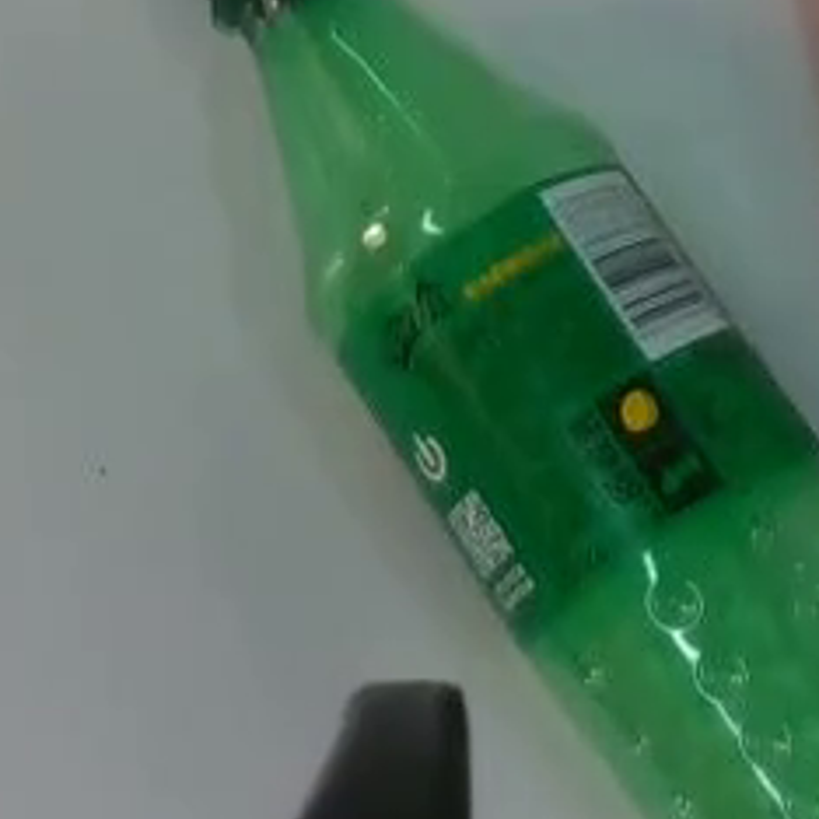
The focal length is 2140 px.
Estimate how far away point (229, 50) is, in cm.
41.1
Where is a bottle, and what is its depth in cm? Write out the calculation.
Pixel: (638, 498)
Endpoints: (487, 596), (777, 388)
Size in pixels = √((777 − 487)² + (596 − 388)²) = 357 px
Real size ≈ 5.6 cm
Depth = focal length × real size / size in pixels = 2140 × 5.6 / 357 = 33.6 cm
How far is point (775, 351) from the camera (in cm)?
39.7
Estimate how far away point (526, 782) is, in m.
0.362
